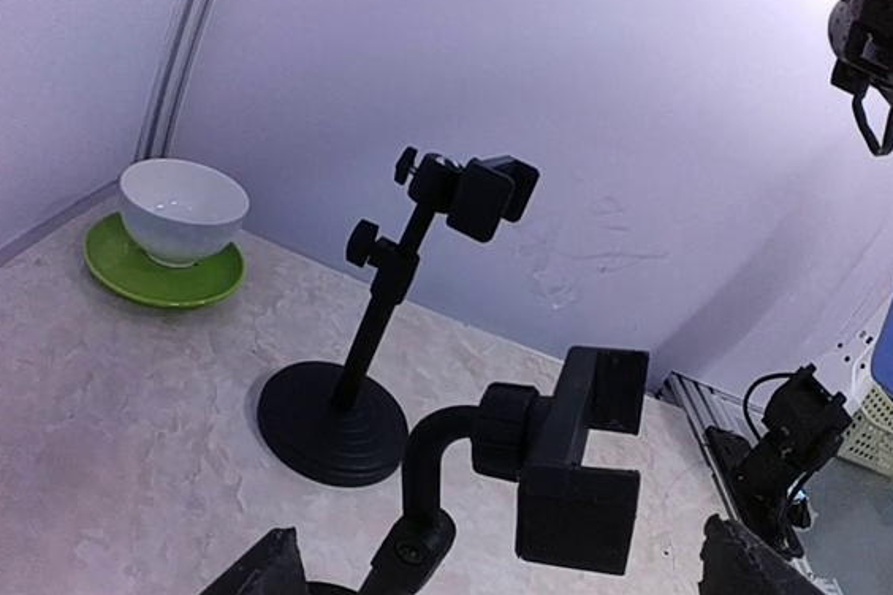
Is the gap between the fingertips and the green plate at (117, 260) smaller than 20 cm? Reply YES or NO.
NO.

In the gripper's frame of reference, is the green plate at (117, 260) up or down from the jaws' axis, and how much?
Down by 7.2 cm.

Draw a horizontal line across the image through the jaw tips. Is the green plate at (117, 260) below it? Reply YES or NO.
NO.

